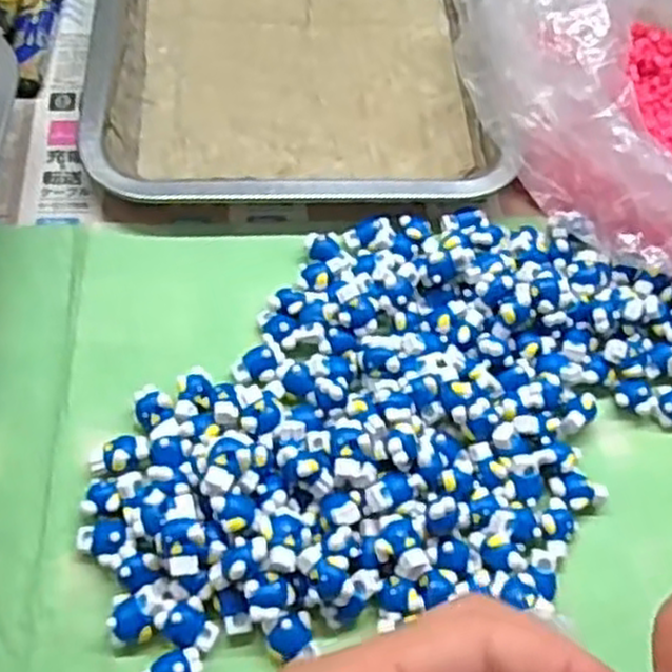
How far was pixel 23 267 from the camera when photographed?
0.37 m

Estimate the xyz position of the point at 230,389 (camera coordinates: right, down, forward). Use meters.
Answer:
(-0.041, 0.021, 0.327)

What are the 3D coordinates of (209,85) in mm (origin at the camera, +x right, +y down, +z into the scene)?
(-66, -131, 430)

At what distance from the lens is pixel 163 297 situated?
36.7 cm

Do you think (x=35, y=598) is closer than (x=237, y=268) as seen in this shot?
Yes

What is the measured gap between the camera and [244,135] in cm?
41.5

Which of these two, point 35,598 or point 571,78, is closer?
point 35,598

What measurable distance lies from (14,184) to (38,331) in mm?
84

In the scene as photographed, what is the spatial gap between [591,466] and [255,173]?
0.673ft

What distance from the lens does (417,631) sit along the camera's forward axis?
185mm

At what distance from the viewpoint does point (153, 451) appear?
1.045ft

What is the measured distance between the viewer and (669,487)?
0.34 m

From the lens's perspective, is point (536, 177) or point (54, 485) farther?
point (536, 177)

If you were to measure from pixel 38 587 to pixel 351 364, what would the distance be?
0.471 ft

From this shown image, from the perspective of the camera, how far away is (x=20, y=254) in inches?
14.49

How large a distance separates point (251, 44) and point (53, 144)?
12.0cm

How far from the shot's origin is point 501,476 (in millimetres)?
321

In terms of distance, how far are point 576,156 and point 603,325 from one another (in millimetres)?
81

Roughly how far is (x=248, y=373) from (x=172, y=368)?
0.104ft

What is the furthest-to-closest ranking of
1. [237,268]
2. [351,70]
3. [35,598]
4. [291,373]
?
[351,70] > [237,268] > [291,373] > [35,598]

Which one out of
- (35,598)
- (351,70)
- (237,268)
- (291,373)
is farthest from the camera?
(351,70)

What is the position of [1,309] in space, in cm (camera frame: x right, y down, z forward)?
(-14.1, -1.2, 35.3)

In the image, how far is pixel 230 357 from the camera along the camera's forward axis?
349 millimetres
